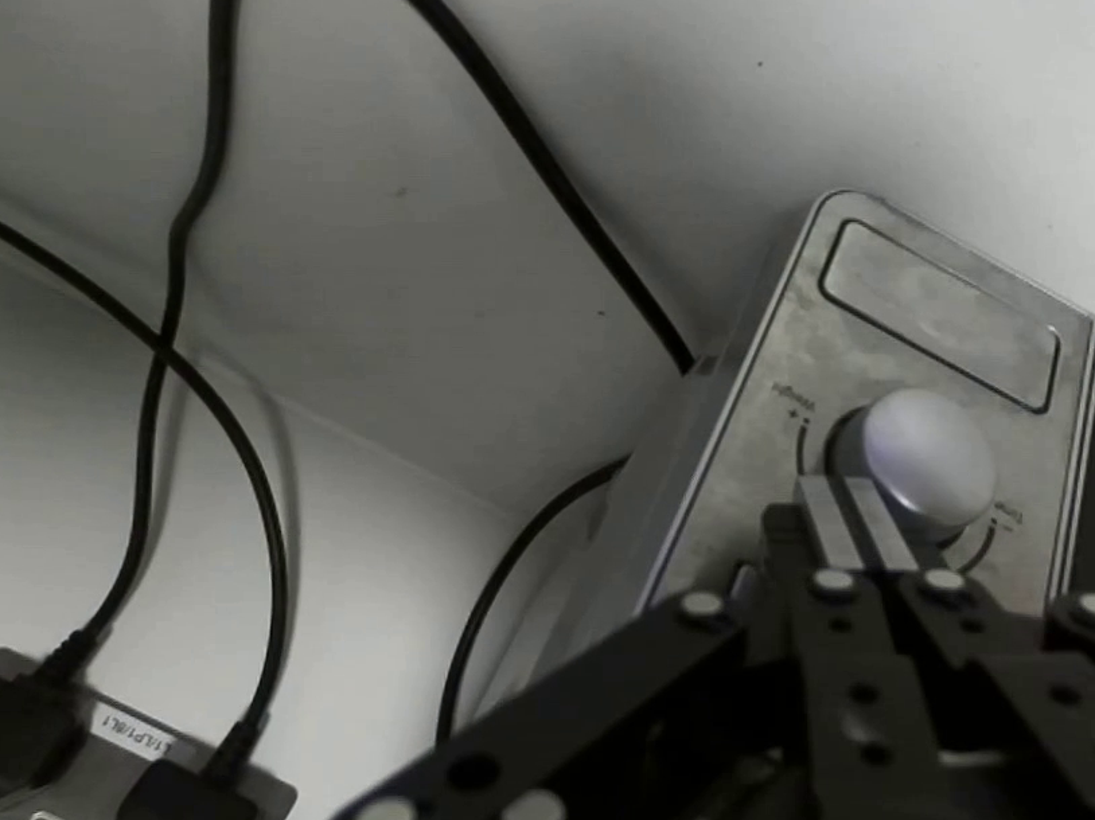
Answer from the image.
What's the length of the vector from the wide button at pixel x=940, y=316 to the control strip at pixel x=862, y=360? ~1 inch
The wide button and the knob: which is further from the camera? The wide button
